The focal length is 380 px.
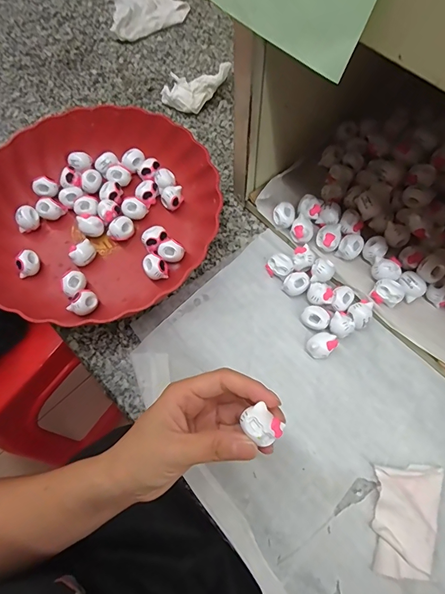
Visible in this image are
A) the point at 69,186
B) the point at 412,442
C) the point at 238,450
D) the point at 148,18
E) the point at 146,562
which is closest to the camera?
the point at 238,450

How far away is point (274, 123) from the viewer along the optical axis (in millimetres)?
329

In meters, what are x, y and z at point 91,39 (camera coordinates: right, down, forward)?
(-0.187, -0.367, 0.551)

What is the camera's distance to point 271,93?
0.30m

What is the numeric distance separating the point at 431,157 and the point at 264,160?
0.17 meters

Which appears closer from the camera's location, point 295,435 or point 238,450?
point 238,450

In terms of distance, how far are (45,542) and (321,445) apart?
224 millimetres

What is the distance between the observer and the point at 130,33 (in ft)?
1.75

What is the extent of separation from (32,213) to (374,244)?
346 mm

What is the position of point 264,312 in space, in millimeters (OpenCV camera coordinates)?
(41, 15, 364)

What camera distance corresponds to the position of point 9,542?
270 mm

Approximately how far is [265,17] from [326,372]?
262 millimetres

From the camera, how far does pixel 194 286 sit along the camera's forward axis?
1.234ft

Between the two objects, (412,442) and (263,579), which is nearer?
(263,579)

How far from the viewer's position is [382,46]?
0.603ft

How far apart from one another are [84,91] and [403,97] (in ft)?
1.31

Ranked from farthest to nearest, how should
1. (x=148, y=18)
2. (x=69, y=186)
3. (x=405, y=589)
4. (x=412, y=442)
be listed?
(x=148, y=18), (x=69, y=186), (x=412, y=442), (x=405, y=589)

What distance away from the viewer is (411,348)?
0.34m

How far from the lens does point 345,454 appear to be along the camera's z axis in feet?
1.02

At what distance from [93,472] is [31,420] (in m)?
0.50

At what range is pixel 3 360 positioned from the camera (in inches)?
24.50

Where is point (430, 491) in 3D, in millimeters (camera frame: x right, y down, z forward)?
(163, 153, 296)

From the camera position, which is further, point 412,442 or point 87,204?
point 87,204
